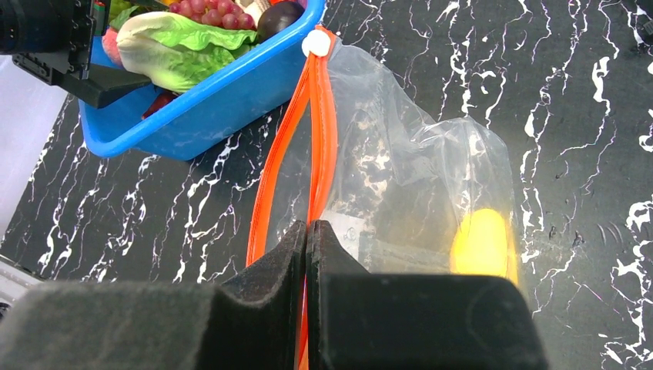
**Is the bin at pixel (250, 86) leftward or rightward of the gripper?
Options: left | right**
left

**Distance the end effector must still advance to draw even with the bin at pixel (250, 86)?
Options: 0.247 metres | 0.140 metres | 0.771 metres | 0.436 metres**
0.247 metres

